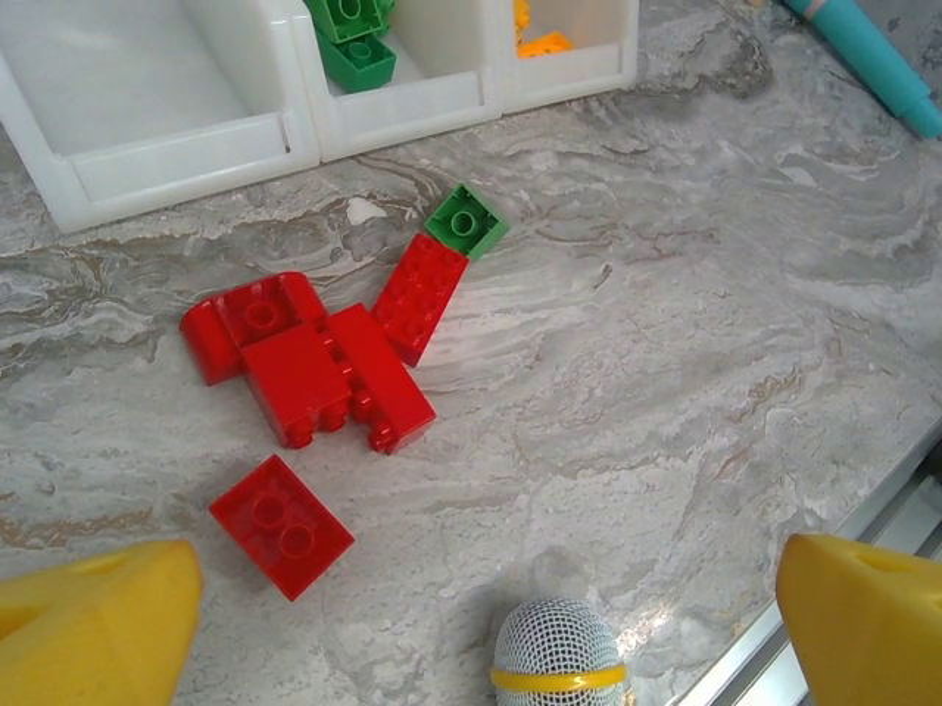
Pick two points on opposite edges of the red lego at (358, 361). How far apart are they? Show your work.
Physical size ≈ 6.5 cm
Opposite edges: (329, 316), (409, 438)
Apparent size = sqrt((409 - 329)^2 + (438 - 316)^2) = 146 px
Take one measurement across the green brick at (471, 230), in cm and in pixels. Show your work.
Physical size ≈ 3.6 cm
Opposite edges: (443, 204), (490, 248)
Apparent size = sqrt((490 - 443)^2 + (248 - 204)^2) = 64 px
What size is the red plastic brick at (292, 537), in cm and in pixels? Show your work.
Physical size ≈ 4.7 cm
Opposite edges: (241, 481), (323, 571)
Apparent size = sqrt((323 - 241)^2 + (571 - 481)^2) = 122 px
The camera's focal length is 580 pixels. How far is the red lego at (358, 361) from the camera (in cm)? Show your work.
Distance from the camera = focal length * physical size / apparent size = 580 * 6.5 / 146 = 25.8 cm
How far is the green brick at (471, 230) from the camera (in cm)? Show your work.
Distance from the camera = focal length * physical size / apparent size = 580 * 3.6 / 64 = 32.6 cm
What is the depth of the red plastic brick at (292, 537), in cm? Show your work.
Distance from the camera = focal length * physical size / apparent size = 580 * 4.7 / 122 = 22.3 cm
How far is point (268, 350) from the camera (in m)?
0.24
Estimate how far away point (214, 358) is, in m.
0.24
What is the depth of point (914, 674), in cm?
6.5
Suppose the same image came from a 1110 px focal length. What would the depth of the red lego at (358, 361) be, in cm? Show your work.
Distance from the camera = focal length * physical size / apparent size = 1110 * 6.5 / 146 = 49.4 cm
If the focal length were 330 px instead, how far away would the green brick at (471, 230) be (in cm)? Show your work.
Distance from the camera = focal length * physical size / apparent size = 330 * 3.6 / 64 = 18.6 cm
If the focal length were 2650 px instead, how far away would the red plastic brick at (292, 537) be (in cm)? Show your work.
Distance from the camera = focal length * physical size / apparent size = 2650 * 4.7 / 122 = 102.1 cm
